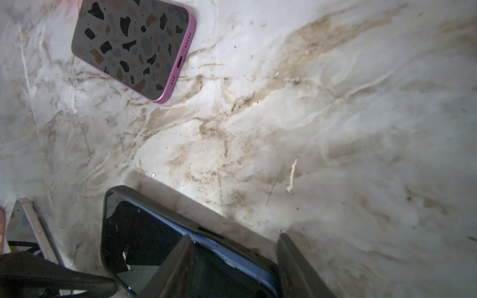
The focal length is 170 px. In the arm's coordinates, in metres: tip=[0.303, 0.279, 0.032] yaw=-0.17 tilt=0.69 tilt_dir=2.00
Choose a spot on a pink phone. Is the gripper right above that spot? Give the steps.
Pink phone: at (134, 46)
Going straight down, the gripper lands at: (242, 233)
Error right in the image ≈ -0.094 m
Error up in the image ≈ 0.136 m
Image right, in the arm's axes = (cos(yaw), sin(yaw)) = (cos(-0.17), sin(-0.17)) = (0.986, -0.169)
Image up, in the arm's axes = (-sin(yaw), cos(yaw)) = (0.169, 0.986)
Move = error right · image right + error up · image up = -0.094 · (0.986, -0.169) + 0.136 · (0.169, 0.986) = (-0.070, 0.150) m
Goal = tip + move = (0.303, 0.279) + (-0.070, 0.150) = (0.233, 0.429) m
Distance to move = √((-0.070)² + 0.150²) = 0.166 m
Lined up (within 0.02 m)? 0.166 ≥ 0.02, so no
